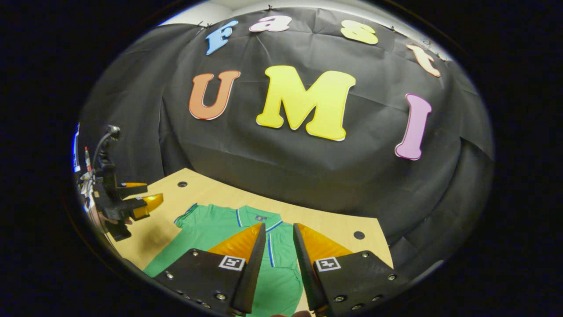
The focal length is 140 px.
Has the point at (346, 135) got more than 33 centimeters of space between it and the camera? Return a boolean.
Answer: true
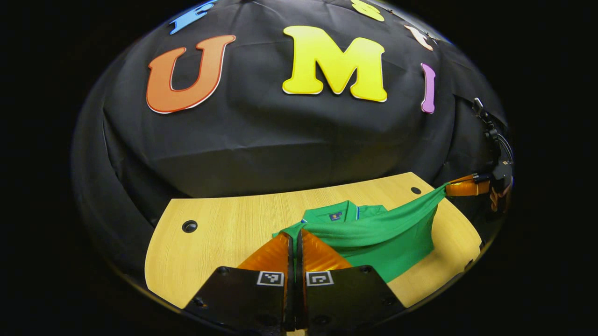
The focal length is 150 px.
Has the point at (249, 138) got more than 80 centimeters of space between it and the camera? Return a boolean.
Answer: false
